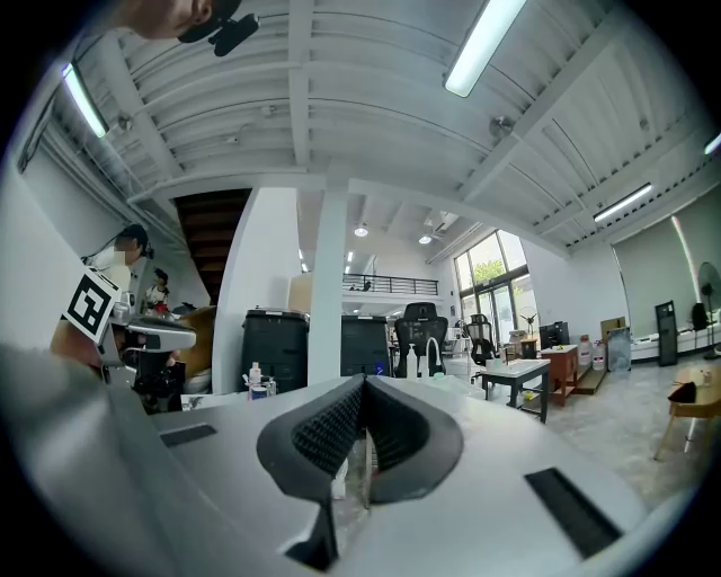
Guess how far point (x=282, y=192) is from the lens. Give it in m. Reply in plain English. Approximately 2.26 metres.
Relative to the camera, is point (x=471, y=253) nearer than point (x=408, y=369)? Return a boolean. false
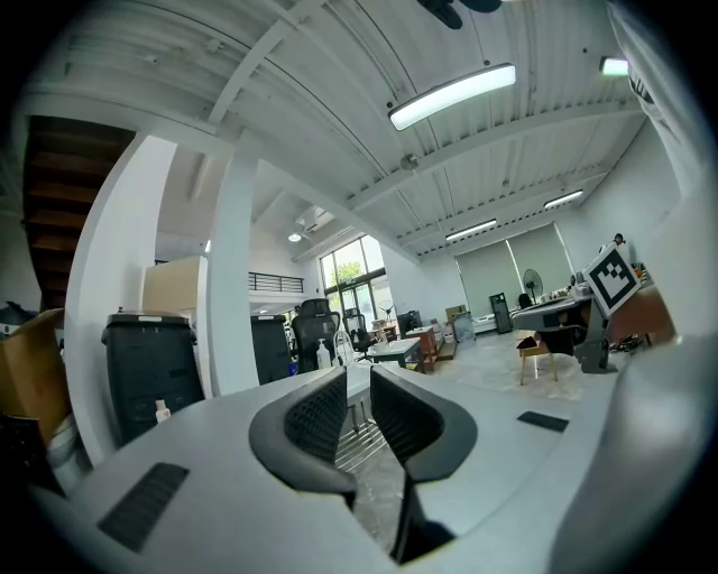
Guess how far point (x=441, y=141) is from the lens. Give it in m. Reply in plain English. Approximately 1.59 metres.
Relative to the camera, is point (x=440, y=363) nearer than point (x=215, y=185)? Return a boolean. true
